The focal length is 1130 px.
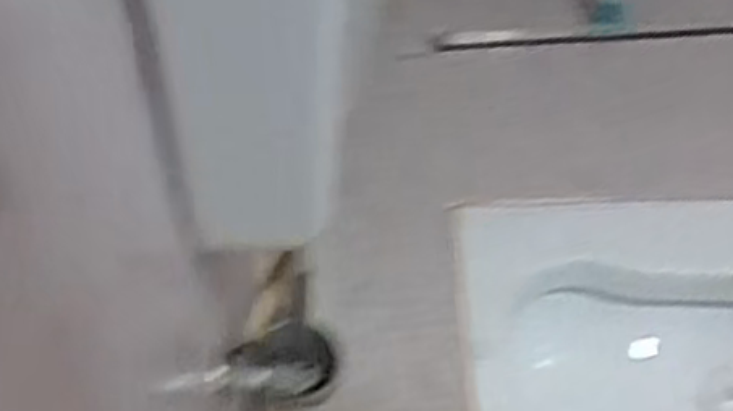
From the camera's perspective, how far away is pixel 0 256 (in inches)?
34.59

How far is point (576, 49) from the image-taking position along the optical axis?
1798 millimetres

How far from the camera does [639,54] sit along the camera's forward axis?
1817 mm

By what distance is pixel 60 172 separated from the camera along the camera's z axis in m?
0.84

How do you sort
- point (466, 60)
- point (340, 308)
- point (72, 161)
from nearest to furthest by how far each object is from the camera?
point (72, 161) < point (340, 308) < point (466, 60)

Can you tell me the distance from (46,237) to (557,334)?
757 mm

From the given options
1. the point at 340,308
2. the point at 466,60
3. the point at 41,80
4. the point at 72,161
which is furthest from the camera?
the point at 466,60

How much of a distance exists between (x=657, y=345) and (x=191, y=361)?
0.70 metres

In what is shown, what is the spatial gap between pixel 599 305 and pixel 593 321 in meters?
0.02

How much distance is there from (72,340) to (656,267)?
2.640 feet

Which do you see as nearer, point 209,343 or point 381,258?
point 209,343

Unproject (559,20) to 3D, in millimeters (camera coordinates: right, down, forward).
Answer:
(321, -309, 1870)

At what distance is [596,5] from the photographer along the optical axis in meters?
1.75

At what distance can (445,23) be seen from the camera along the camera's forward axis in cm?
168.9

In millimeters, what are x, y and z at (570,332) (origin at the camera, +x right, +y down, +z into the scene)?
(265, 165, 1446)

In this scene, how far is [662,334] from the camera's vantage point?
4.779ft

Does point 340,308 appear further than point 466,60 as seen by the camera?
No

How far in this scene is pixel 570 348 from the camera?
1.44 metres

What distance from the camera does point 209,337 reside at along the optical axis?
100.1 centimetres

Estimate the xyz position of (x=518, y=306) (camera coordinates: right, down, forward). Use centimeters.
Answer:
(19.6, 13.0, 143.8)

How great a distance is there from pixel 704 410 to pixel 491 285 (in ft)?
1.11

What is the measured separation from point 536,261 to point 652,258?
0.16m

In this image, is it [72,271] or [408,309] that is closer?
[72,271]
